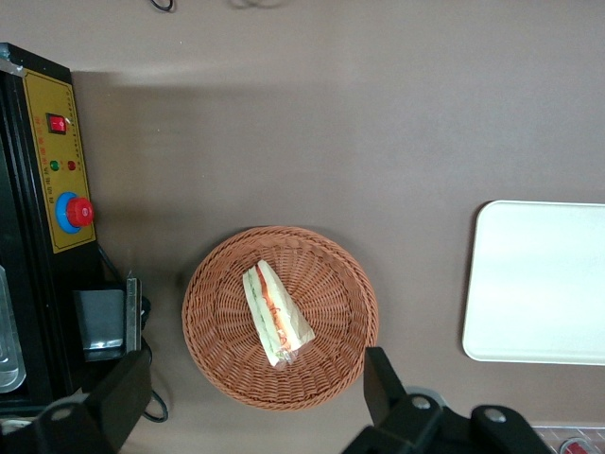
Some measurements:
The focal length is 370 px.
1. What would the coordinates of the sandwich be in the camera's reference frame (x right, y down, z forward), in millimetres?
(-31, 129, 488)
